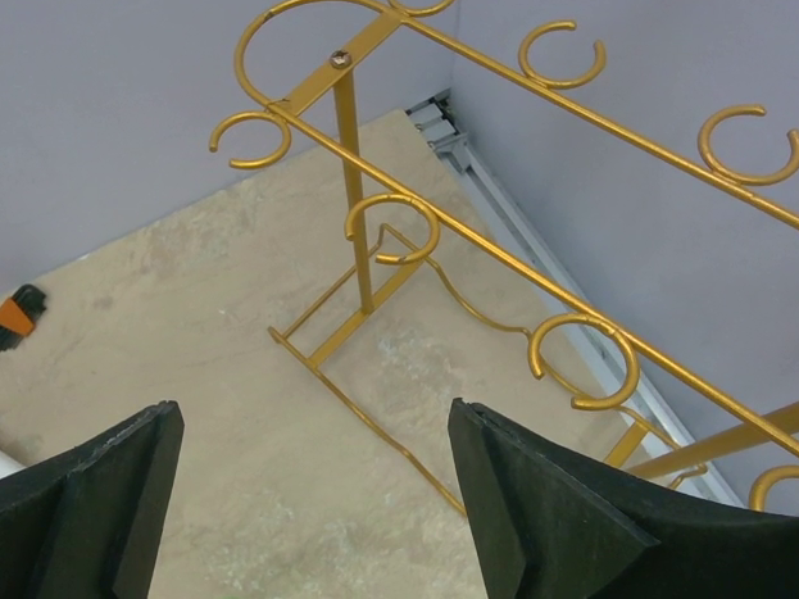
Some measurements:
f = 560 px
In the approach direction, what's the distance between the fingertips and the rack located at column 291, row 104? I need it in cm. 14.4
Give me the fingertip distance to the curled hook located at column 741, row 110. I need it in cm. 19.9
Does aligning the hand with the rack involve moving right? no
